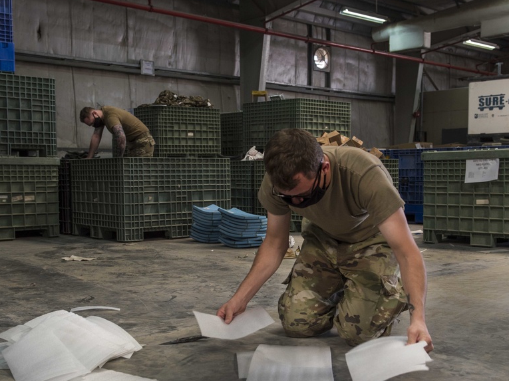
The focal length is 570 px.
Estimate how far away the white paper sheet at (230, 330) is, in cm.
282.6
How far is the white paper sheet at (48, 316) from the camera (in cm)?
312.1
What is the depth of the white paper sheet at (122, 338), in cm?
298.0
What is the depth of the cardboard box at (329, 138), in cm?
885.9
